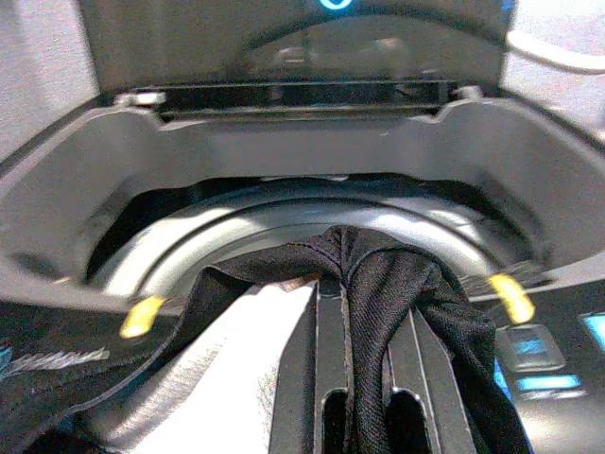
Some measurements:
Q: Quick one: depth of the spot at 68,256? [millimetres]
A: Roughly 305 mm
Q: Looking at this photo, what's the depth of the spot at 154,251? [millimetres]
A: Roughly 423 mm
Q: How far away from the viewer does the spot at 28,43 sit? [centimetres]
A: Roughly 52.9 cm
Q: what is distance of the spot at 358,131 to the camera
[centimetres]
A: Roughly 42.1 cm
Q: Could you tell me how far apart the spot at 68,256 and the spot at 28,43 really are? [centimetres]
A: Roughly 40.3 cm
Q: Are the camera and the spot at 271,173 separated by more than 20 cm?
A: Yes
